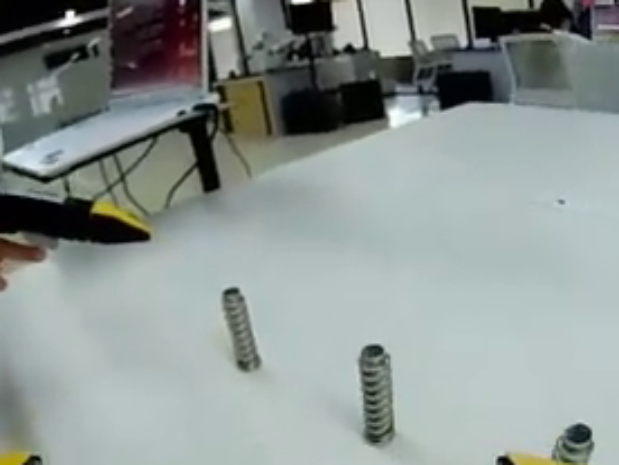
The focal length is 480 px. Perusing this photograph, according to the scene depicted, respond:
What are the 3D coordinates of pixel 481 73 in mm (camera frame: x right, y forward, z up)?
(1794, 4504, 1635)

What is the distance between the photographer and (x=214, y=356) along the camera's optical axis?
0.33m

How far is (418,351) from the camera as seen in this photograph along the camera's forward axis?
30.1 cm

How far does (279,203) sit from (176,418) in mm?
413

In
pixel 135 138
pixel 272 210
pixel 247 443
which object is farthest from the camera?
pixel 272 210

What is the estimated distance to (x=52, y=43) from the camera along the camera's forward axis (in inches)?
195.36

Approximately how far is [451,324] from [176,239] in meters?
0.38

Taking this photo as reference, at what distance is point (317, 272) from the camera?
43.5 cm

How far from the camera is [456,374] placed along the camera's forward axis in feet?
0.90

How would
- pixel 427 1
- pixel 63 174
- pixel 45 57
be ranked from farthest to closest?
pixel 427 1
pixel 45 57
pixel 63 174

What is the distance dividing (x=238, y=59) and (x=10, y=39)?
2953 mm

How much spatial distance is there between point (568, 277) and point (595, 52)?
2.997ft

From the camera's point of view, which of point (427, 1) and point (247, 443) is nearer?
point (247, 443)

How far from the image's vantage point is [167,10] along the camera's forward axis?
24.74 inches

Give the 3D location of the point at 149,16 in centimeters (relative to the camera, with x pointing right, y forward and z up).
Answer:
(-24.5, 67.1, 34.7)

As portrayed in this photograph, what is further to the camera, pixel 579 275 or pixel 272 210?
pixel 272 210

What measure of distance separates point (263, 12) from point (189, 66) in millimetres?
5750

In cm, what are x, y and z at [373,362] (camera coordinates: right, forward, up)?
(3.1, 21.7, -6.1)

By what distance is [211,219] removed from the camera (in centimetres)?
63.6

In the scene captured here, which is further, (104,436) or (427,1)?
(427,1)

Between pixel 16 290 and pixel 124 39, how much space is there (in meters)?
0.48

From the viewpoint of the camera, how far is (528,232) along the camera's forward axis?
0.44 m

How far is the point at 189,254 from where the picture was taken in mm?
531
